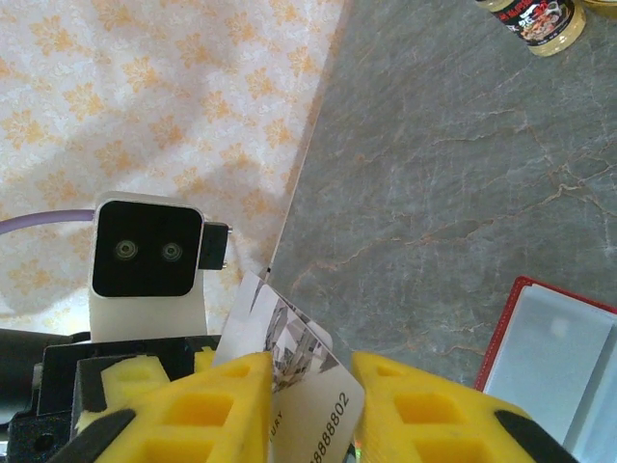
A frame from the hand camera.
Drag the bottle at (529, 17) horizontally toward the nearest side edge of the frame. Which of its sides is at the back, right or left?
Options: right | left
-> left
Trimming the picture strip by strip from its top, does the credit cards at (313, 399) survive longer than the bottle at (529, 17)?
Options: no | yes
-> yes
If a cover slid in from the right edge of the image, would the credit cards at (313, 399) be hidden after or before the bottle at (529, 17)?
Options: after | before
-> after
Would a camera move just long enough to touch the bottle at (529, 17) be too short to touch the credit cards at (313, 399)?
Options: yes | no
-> no
